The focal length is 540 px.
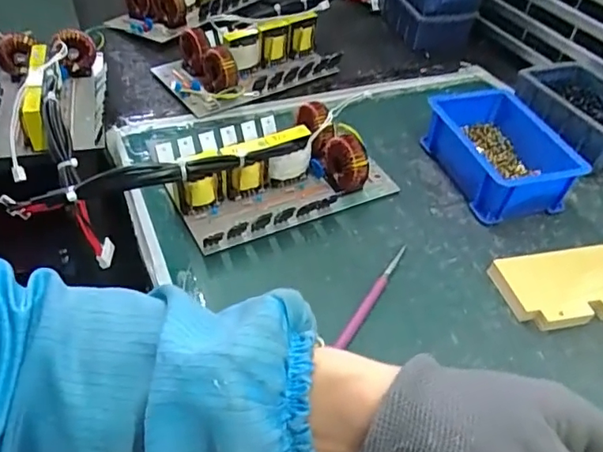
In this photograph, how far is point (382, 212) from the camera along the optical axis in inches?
21.04

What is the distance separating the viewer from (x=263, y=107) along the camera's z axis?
0.657m

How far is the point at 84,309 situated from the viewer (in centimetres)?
27.8

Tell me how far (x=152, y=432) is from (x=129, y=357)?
0.045 metres

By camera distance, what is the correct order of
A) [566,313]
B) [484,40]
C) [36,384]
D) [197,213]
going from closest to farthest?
[36,384] < [566,313] < [197,213] < [484,40]

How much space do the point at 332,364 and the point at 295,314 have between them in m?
0.033

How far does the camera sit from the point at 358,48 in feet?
2.696

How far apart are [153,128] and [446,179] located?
328mm

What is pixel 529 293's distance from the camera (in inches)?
17.98

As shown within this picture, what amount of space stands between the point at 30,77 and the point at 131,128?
12.7 cm

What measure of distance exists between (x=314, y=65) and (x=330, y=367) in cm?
53.3

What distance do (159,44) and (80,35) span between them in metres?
0.132

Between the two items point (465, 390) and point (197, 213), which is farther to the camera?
point (197, 213)

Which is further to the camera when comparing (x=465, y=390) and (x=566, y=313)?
(x=566, y=313)

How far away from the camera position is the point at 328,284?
1.512 ft

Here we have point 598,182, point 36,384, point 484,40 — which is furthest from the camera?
point 484,40

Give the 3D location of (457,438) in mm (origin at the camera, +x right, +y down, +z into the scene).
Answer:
(60, 82, 211)

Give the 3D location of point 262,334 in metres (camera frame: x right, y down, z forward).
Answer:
(-0.017, 0.046, 0.227)

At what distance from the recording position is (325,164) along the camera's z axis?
56.7 centimetres

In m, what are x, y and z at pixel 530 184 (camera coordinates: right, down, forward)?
(0.206, -0.038, 0.503)

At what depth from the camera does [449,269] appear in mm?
483

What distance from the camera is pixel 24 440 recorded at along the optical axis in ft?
0.891

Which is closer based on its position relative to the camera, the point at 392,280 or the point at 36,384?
the point at 36,384
